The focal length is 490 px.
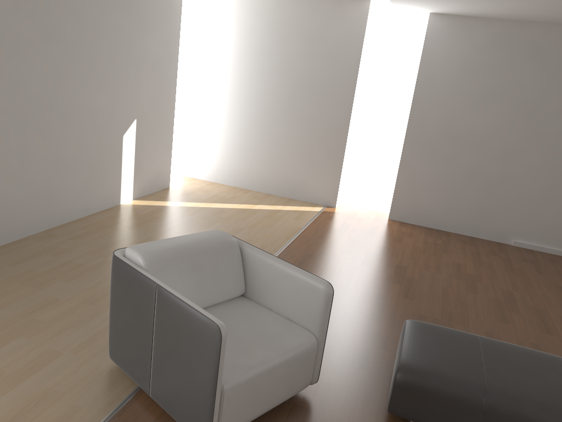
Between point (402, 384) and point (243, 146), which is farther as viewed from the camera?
point (243, 146)

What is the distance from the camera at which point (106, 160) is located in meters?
5.04

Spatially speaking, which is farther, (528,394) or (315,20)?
(315,20)

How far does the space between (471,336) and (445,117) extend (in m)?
3.63

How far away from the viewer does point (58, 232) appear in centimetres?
440

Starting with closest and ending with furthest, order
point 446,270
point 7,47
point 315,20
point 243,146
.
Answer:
point 7,47 < point 446,270 < point 315,20 < point 243,146

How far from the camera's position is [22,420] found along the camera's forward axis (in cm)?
221

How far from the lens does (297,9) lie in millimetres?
6065

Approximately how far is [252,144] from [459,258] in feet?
10.1

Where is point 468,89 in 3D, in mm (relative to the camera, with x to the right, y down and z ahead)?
(2189, -1409, 5669)

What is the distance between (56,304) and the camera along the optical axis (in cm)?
321

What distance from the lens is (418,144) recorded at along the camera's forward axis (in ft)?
19.6

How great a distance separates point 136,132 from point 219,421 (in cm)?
402

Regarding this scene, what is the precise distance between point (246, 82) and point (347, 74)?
1.35m

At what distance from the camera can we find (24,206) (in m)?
4.12

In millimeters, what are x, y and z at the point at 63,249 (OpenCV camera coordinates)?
(-1807, 322, 4053)

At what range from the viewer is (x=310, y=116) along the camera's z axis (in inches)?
249

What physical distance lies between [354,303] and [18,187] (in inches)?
114

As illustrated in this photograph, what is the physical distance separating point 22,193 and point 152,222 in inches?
50.5

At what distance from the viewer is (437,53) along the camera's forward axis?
5.68m

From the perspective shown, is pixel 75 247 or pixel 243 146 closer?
pixel 75 247

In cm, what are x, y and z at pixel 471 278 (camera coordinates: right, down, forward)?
(181, 65, 464)

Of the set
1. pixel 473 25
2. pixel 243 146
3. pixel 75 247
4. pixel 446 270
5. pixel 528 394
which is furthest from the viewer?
pixel 243 146
